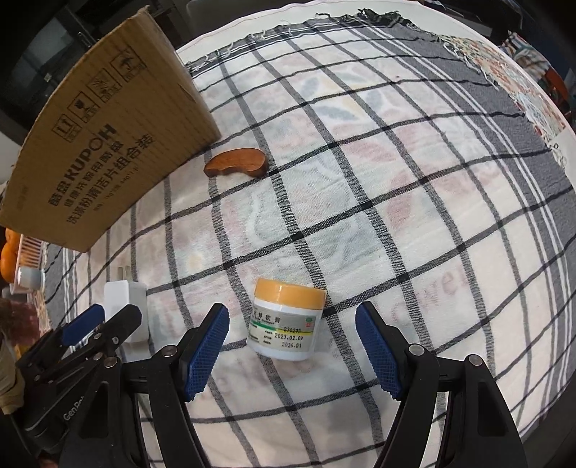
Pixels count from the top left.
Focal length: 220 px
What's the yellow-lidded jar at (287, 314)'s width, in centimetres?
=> I'd put it at 3.5 centimetres.
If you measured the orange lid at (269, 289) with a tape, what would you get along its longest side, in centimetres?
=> That's around 3.7 centimetres.
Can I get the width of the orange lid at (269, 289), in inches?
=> Maybe 0.4 inches.
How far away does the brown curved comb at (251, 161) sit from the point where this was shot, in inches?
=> It's about 6.3 inches away.
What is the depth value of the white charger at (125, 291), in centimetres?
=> 14.5 centimetres.
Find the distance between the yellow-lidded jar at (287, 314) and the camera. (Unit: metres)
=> It's 0.104 metres away.
